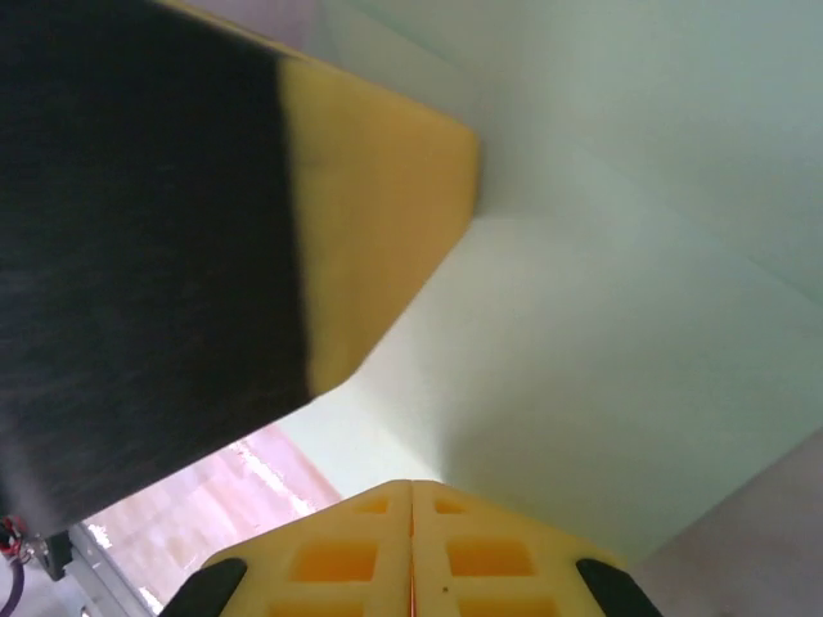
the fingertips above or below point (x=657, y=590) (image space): Above.
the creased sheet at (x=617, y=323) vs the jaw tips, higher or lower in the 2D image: Higher.
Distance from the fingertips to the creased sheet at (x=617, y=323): 49 millimeters.
